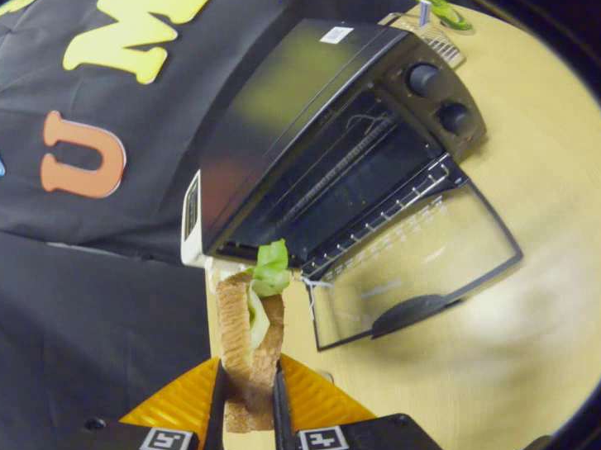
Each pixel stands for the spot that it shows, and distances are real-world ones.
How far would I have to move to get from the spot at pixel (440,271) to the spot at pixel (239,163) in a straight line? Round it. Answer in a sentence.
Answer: A string stretched from the spot at pixel (440,271) to the spot at pixel (239,163) would measure 0.27 m.
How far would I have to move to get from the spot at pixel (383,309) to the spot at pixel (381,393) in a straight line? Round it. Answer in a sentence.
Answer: A string stretched from the spot at pixel (383,309) to the spot at pixel (381,393) would measure 0.13 m.
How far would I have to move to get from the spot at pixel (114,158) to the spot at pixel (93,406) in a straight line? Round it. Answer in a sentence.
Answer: A string stretched from the spot at pixel (114,158) to the spot at pixel (93,406) would measure 0.94 m.
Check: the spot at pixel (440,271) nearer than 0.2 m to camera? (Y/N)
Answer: N
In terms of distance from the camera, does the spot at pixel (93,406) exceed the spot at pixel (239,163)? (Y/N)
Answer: Y
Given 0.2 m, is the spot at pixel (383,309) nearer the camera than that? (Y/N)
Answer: N
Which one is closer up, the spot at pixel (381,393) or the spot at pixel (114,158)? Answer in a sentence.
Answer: Of the spot at pixel (381,393) and the spot at pixel (114,158), nearest the camera position is the spot at pixel (381,393).
